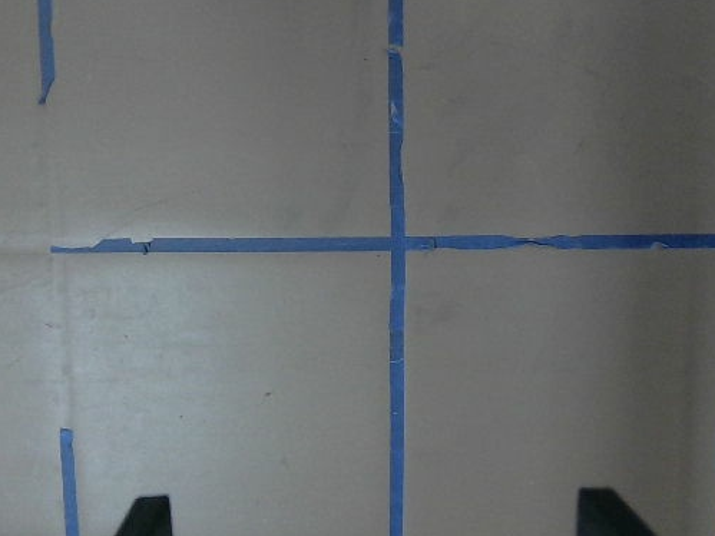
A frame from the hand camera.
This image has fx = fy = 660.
How far from the camera would you say the spot at pixel x=234, y=376 is, in millimetres? Roughly is fine. around 479 millimeters
dist the spot at pixel x=348, y=529 to the spot at pixel x=311, y=334, in millimetres? Roughly is fine. around 150 millimeters
For this image, determine the depth of the spot at pixel x=308, y=102. Use millimetres. Roughly is fine. around 454 millimeters
